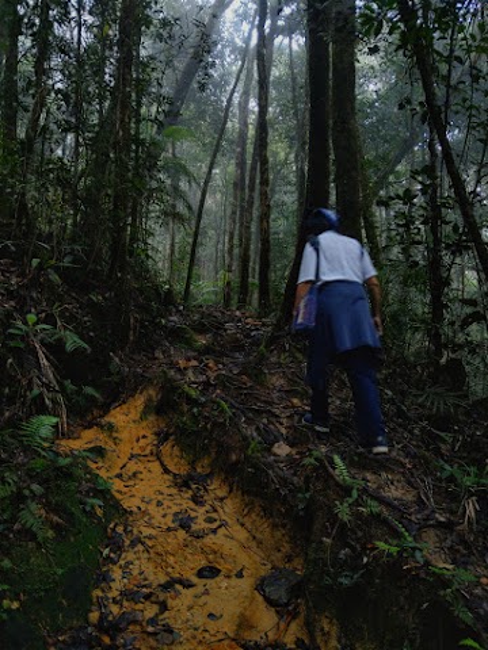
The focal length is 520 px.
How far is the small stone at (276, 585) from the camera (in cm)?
307.6
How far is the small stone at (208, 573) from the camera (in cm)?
317.7
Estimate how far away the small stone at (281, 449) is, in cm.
409.6
